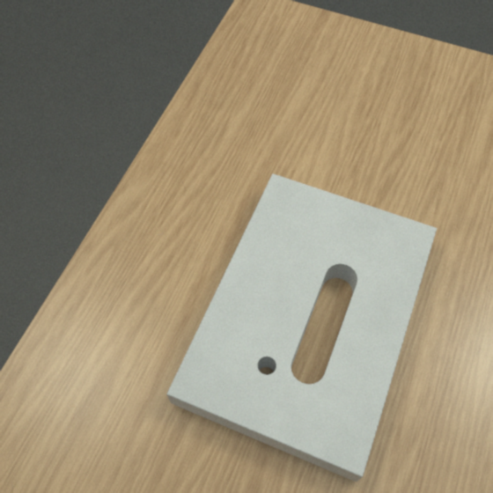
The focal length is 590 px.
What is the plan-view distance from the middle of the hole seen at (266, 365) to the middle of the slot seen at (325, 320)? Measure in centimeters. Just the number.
6
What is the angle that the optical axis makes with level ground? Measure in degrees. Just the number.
61
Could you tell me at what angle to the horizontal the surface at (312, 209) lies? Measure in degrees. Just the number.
0
